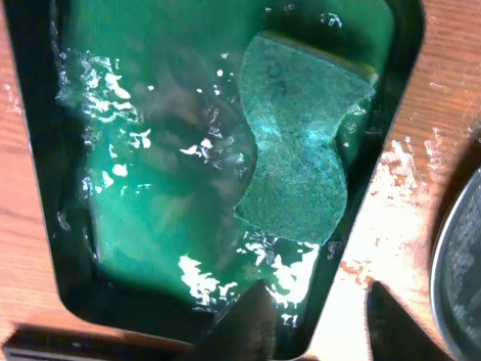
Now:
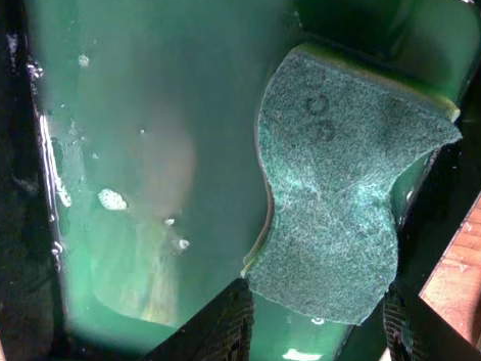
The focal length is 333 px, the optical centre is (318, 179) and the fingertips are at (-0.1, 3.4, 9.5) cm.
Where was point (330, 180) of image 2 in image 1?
[287, 125]
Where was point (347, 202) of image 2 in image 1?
[302, 144]
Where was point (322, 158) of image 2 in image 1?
[279, 108]
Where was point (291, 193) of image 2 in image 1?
[267, 139]
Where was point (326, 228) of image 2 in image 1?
[288, 163]
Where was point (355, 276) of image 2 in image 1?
[315, 203]
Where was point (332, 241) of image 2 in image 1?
[293, 174]
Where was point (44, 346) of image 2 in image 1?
[84, 276]
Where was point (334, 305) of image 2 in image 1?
[301, 228]
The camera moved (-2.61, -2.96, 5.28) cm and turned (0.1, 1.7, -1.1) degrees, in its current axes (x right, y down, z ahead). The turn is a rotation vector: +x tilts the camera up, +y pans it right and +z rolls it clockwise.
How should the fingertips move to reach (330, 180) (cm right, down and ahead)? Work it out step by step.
Match in image 1: (287, 125)
Lens distortion: small
Corrected for the turn = (287, 125) rotated by (-0.1, -1.7, 1.1) degrees = (278, 125)
Shift in y = 125 - 180 = -55 px
Pixels from centre = 125 - 179 = -54 px
Depth = (focal length * move down - pixels from centre * move ahead) / shift = (333 * (-2.96) - (-54) * 5.28) / (-55) = (-985.68 - (-285.12)) / (-55) = -700.56 / (-55) = 12.7 cm
Right of the camera = (x - centre x) * depth / focal length = (330 - 318) * 12.7 / 333 = 0.5 cm
Down from the camera = (y - centre y) * depth / focal length = (180 - 179) * 12.7 / 333 = 0.0 cm
Offset = (right, down, depth) - fingertips = (0.5, 0.0, 12.7) - (-0.1, 3.4, 9.5) = (0.6, -3.4, 3.2) cm
If I closed now, would that point be between the fingertips? no
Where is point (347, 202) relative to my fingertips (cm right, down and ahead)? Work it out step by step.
Match in image 1: (302, 144)
Lens distortion: small
Corrected for the turn = (302, 144) rotated by (-0.1, -1.7, 1.1) degrees = (293, 144)
Shift in y = 144 - 202 = -58 px
Pixels from centre = 144 - 179 = -35 px
Depth = (focal length * move down - pixels from centre * move ahead) / shift = (333 * (-2.96) - (-35) * 5.28) / (-58) = (-985.68 - (-184.8)) / (-58) = -800.88 / (-58) = 13.8 cm
Right of the camera = (x - centre x) * depth / focal length = (347 - 318) * 13.8 / 333 = 1.2 cm
Down from the camera = (y - centre y) * depth / focal length = (202 - 179) * 13.8 / 333 = 1.0 cm
Offset = (right, down, depth) - fingertips = (1.2, 1.0, 13.8) - (-0.1, 3.4, 9.5) = (1.3, -2.4, 4.3) cm
If I closed now, would that point be between the fingertips? no
